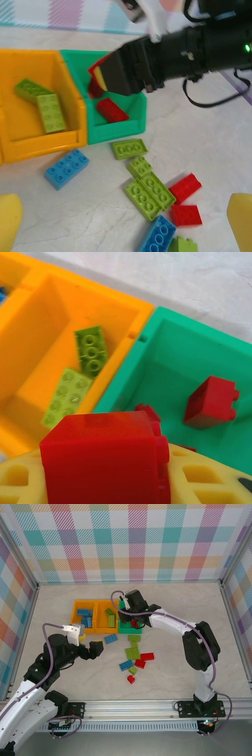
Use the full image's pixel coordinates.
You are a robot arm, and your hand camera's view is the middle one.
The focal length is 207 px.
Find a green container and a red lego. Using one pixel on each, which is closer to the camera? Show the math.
Green container: at (176, 341), depth ≈ 18.4 cm
Red lego: at (103, 454), depth ≈ 5.8 cm
Compare the depths: 5.8 < 18.4
Answer: red lego
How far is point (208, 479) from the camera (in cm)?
6.2
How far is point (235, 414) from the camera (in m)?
0.152
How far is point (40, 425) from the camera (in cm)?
22.7
